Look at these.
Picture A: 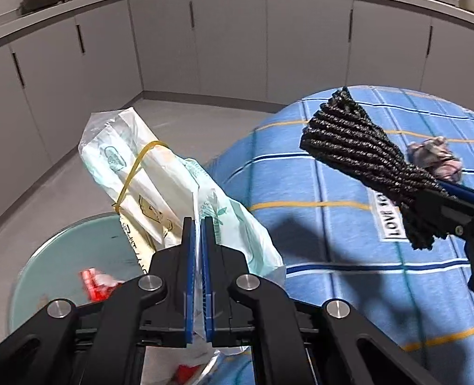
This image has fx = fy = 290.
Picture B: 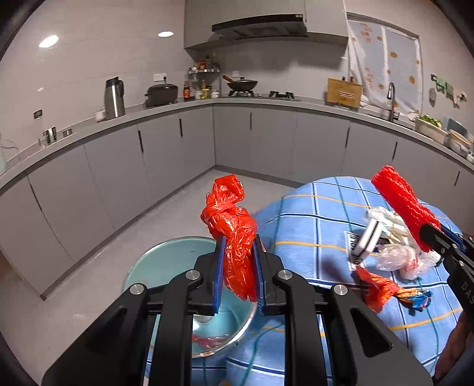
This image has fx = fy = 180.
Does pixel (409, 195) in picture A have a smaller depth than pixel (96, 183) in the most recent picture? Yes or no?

Yes.

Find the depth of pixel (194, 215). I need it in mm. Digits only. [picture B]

1351

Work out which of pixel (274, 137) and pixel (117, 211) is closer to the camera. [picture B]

pixel (117, 211)

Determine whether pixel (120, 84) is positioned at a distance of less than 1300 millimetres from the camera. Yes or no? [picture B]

Yes.

